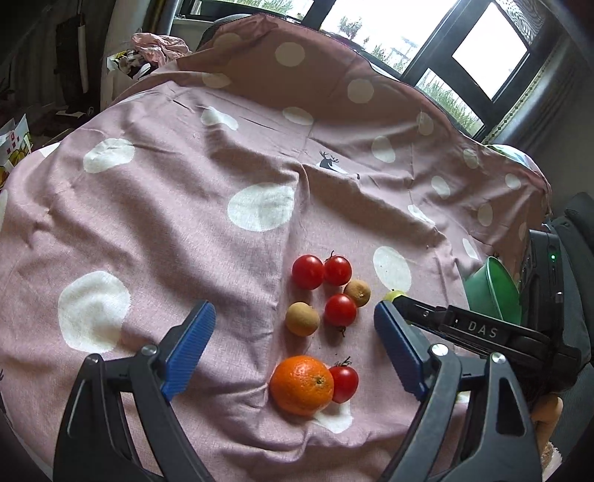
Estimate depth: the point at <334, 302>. Its depth is about 18.2 centimeters.
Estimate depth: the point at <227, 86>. Its depth is about 36.8 centimeters.
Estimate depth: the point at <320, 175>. Its depth is about 26.9 centimeters.
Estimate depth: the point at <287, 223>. Its depth is about 19.5 centimeters.
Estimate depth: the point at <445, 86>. Its depth is about 86.8 centimeters.
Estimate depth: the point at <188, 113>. Its depth is about 27.4 centimeters.
